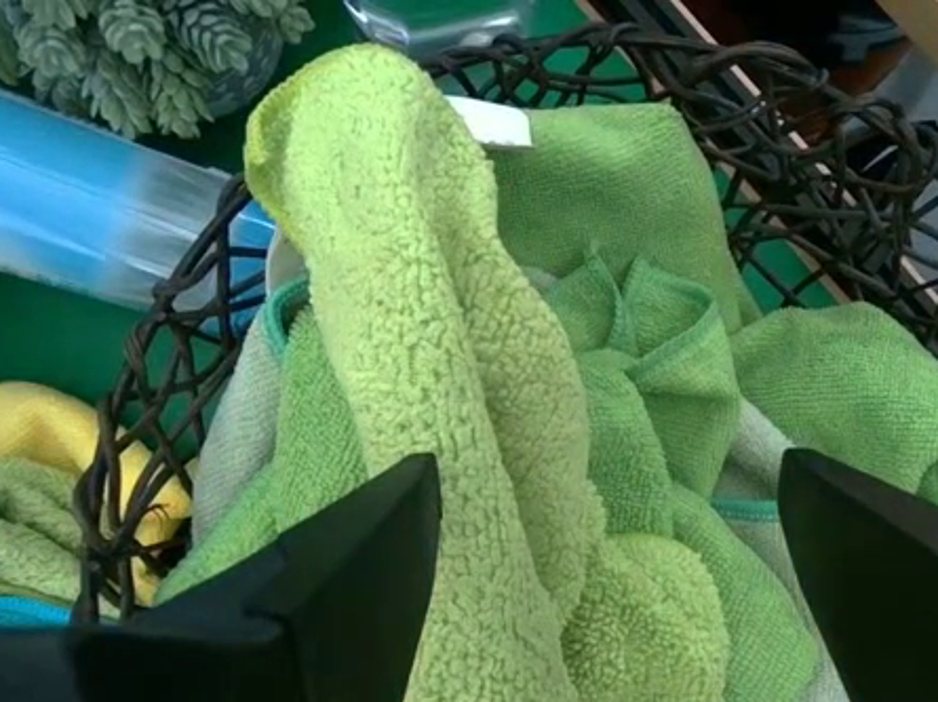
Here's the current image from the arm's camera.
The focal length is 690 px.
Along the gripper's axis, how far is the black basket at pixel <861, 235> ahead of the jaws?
The black basket at pixel <861, 235> is 178 mm ahead.

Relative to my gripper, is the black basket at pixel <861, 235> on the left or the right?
Confirmed: right.

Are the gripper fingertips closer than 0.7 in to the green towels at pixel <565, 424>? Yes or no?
no

